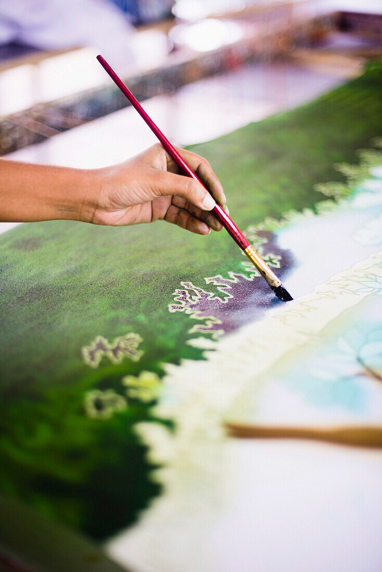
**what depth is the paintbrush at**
0.707 metres

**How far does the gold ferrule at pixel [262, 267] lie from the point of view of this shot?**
0.691 metres

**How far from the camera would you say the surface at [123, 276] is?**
0.718 metres

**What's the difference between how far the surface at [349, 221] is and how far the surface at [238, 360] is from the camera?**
0.189 metres

